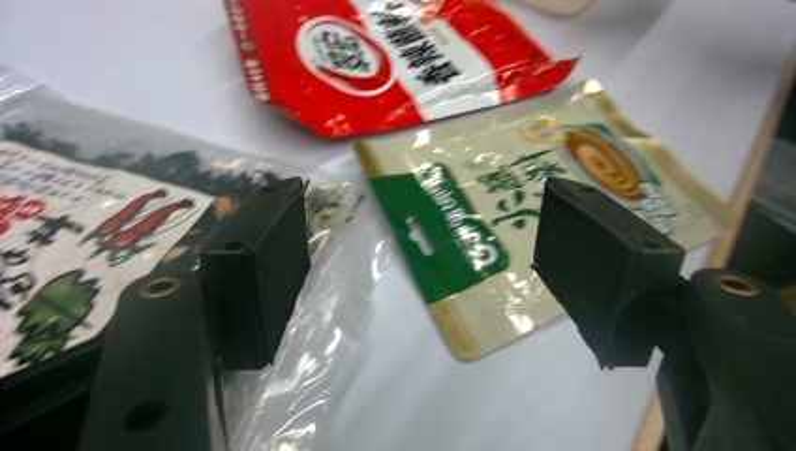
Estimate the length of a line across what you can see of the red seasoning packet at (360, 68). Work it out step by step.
Physical span ≈ 21.6 cm
Edge pixels: (244, 68), (571, 68)
Span in pixels = 571 - 244 = 327 px
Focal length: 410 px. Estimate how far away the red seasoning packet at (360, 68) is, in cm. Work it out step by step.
Depth = focal length × physical span / span in pixels = 410 × 21.6 / 327 = 27.1 cm
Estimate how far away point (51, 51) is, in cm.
27.3
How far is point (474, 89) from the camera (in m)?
0.271
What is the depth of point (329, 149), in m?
0.241
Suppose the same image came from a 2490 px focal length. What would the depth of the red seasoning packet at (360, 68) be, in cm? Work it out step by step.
Depth = focal length × physical span / span in pixels = 2490 × 21.6 / 327 = 164.5 cm
